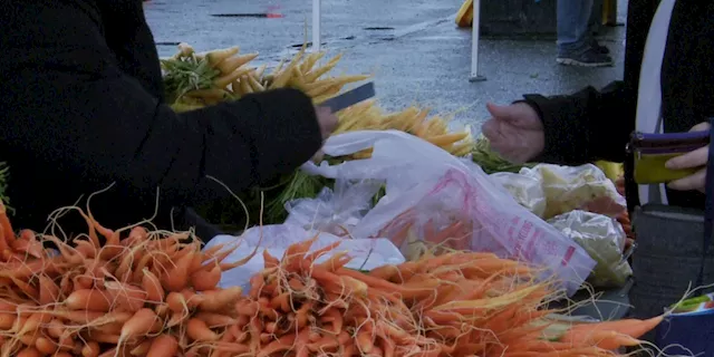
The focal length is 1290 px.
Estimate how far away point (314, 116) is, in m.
1.973
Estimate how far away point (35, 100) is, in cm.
183.4
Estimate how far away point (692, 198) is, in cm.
214.6
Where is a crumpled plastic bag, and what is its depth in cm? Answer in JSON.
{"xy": [447, 204], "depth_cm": 227.3}
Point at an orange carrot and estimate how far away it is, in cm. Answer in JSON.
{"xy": [616, 327], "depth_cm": 196.4}
